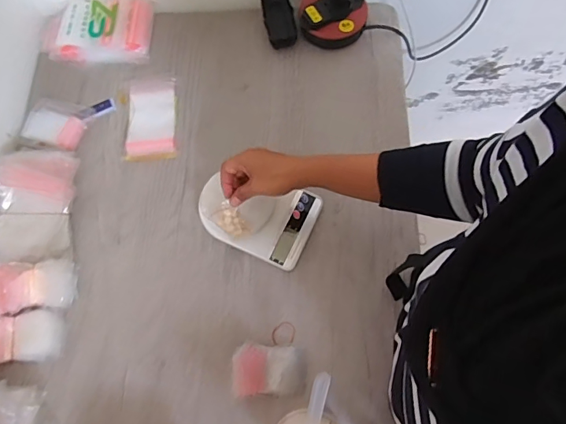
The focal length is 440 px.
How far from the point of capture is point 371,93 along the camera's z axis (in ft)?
2.498

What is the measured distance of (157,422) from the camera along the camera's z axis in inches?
24.34

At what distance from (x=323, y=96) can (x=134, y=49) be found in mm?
348

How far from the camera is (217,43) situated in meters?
0.805

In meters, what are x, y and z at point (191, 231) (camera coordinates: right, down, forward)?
(-0.147, 0.032, 0.701)

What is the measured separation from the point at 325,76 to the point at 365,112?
0.094 metres

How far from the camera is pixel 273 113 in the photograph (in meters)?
0.758

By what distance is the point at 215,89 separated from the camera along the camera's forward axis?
0.779 metres

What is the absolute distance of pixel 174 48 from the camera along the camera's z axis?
79.8 centimetres

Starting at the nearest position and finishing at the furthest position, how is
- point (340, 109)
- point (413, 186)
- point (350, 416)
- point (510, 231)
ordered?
1. point (510, 231)
2. point (413, 186)
3. point (350, 416)
4. point (340, 109)

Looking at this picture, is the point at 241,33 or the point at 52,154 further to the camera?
the point at 241,33

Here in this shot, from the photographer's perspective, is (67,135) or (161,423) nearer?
(161,423)

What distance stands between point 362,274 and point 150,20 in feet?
1.919

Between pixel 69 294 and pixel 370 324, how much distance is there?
454 mm

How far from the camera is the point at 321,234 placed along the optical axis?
27.22 inches

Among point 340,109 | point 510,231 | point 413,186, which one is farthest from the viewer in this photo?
point 340,109

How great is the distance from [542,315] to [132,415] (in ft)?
1.898

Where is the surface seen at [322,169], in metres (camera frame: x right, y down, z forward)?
(0.049, -0.052, 0.538)

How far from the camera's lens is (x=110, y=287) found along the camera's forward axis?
0.676m

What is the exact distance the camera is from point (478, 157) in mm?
458

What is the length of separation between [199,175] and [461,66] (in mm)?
692

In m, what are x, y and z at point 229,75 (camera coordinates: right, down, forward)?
(-0.096, -0.246, 0.786)

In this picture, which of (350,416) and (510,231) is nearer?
(510,231)
